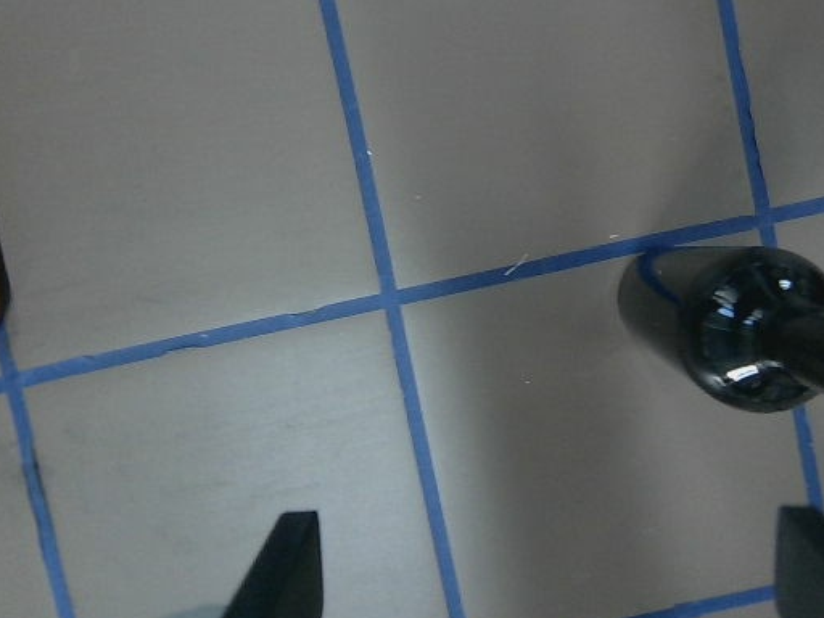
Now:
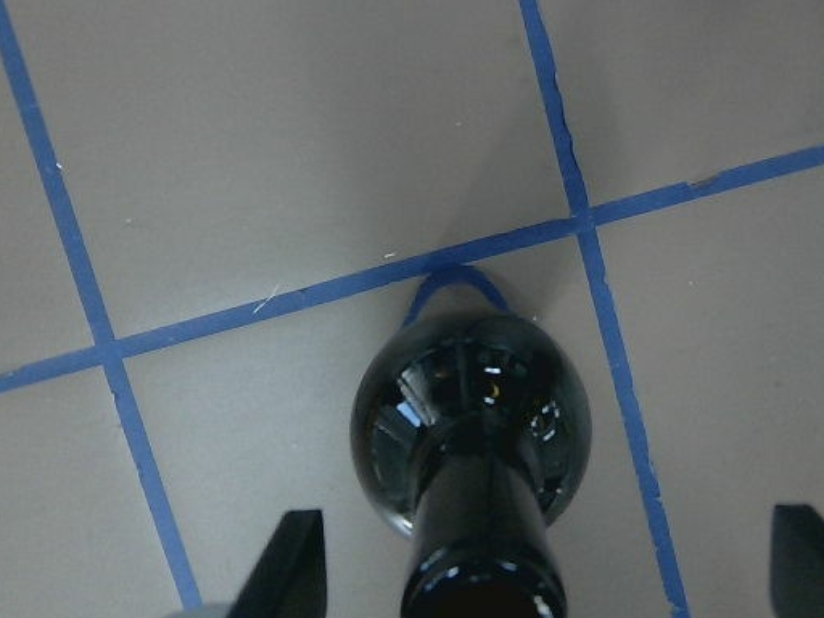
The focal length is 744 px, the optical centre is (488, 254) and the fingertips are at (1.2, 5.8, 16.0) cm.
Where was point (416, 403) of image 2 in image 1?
[732, 307]
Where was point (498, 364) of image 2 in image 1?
[786, 277]
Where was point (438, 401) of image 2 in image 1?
[752, 302]
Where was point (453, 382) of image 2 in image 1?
[757, 289]
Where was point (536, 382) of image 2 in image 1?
[816, 290]
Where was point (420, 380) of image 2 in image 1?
[733, 293]
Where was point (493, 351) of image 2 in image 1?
[780, 269]
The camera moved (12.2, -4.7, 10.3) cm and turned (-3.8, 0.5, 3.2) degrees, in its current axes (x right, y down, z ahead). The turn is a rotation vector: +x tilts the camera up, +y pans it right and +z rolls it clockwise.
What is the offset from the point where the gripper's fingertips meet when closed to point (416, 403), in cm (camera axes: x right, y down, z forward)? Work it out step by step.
Same point in image 1: (732, 307)
Lens distortion: small
Corrected for the turn = (732, 307) rotated by (3.8, -0.5, -3.2) degrees = (726, 244)
Disparity in x = 726 - 416 = 310 px
Pixels from centre = 726 - 488 = 238 px
Depth = (focal length * move right - pixels from centre * move ahead) / disparity = (744 * 12.2 - 238 * 10.3) / 310 = (9076.8 - 2451.4) / 310 = 6625.4 / 310 = 21.4 cm
Right of the camera = (x - centre x) * depth / focal length = (416 - 488) * 21.4 / 744 = -2.1 cm
Down from the camera = (y - centre y) * depth / focal length = (403 - 254) * 21.4 / 744 = 4.3 cm
Offset = (right, down, depth) - fingertips = (-2.1, 4.3, 21.4) - (1.2, 5.8, 16.0) = (-3.3, -1.5, 5.4) cm
Would the fingertips close on that exact spot? no
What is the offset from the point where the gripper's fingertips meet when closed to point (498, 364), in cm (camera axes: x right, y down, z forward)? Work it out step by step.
Same point in image 1: (786, 277)
Lens distortion: small
Corrected for the turn = (786, 277) rotated by (3.8, -0.5, -3.2) degrees = (778, 211)
Disparity in x = 778 - 498 = 280 px
Pixels from centre = 778 - 488 = 290 px
Depth = (focal length * move right - pixels from centre * move ahead) / disparity = (744 * 12.2 - 290 * 10.3) / 280 = (9076.8 - 2987) / 280 = 6089.8 / 280 = 21.7 cm
Right of the camera = (x - centre x) * depth / focal length = (498 - 488) * 21.7 / 744 = 0.3 cm
Down from the camera = (y - centre y) * depth / focal length = (364 - 254) * 21.7 / 744 = 3.2 cm
Offset = (right, down, depth) - fingertips = (0.3, 3.2, 21.7) - (1.2, 5.8, 16.0) = (-0.9, -2.6, 5.7) cm
Would the fingertips close on that exact spot? no
